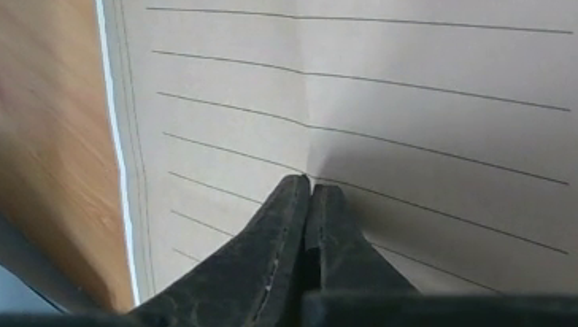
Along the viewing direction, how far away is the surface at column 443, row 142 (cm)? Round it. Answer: 12
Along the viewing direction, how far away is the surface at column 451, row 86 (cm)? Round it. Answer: 12
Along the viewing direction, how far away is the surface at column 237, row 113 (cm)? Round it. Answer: 17
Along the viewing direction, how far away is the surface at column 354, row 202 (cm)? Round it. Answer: 14
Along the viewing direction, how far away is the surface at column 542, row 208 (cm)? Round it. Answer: 11
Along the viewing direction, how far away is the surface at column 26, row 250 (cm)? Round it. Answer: 33
